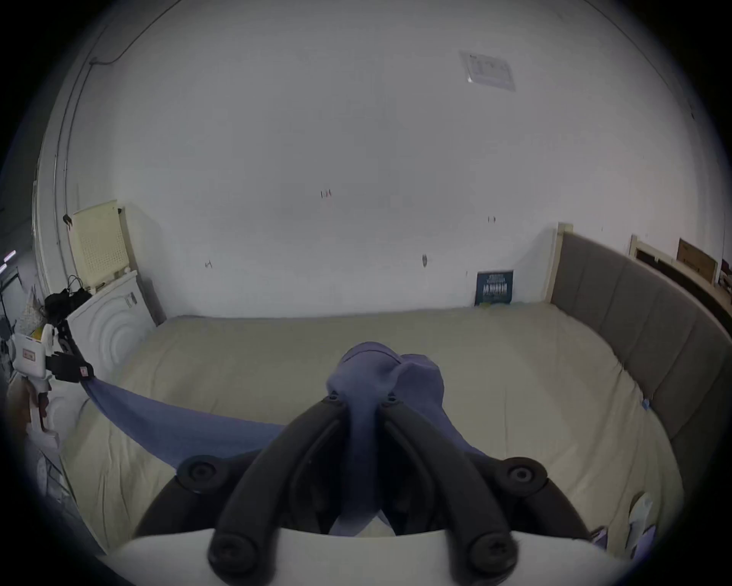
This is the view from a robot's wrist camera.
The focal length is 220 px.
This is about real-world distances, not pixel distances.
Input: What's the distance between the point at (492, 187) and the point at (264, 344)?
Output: 100.3 centimetres
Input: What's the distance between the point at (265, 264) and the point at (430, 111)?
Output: 85.7 centimetres
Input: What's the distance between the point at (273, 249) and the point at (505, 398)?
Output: 89.6 centimetres
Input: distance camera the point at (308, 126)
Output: 59.5 centimetres
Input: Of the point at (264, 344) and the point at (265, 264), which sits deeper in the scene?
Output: the point at (265, 264)
